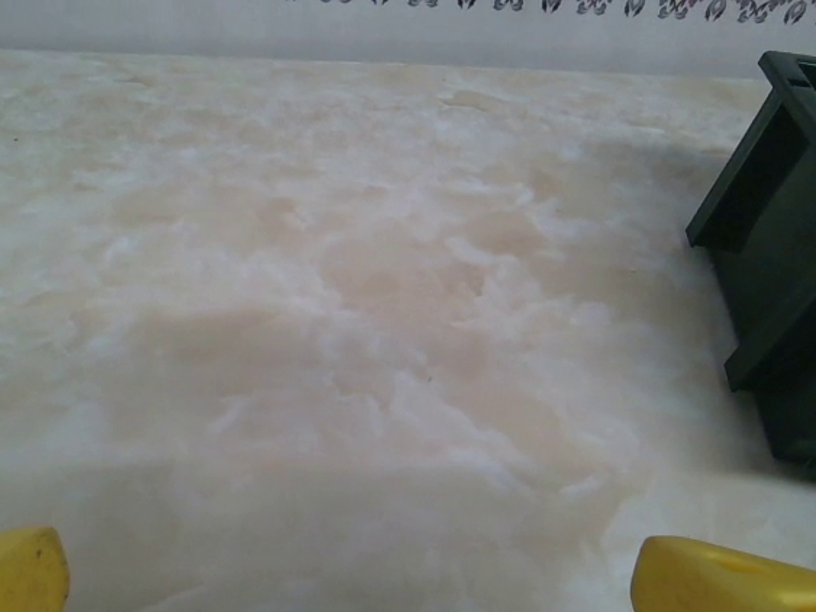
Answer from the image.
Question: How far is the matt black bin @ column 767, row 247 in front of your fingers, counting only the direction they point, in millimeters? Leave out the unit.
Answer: 151

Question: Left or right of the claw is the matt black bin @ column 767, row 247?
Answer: right

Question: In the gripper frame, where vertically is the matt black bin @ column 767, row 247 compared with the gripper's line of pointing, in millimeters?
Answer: 12 up

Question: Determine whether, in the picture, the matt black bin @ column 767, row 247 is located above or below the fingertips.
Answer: above

